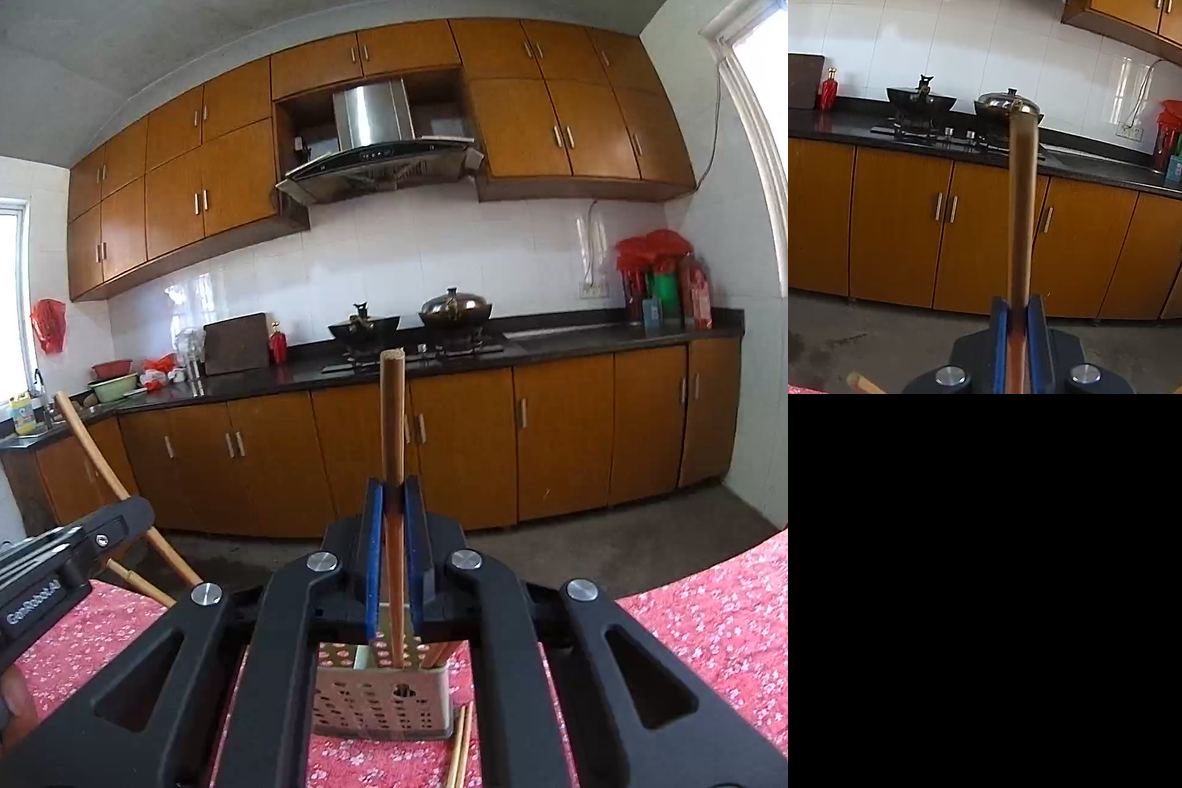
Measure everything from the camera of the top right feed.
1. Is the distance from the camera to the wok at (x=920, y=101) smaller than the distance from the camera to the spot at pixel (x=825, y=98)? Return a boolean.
True
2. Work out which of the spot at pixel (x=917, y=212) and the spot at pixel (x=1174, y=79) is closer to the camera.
Pretty sure it's the spot at pixel (x=917, y=212).
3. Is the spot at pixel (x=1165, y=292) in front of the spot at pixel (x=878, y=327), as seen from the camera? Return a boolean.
False
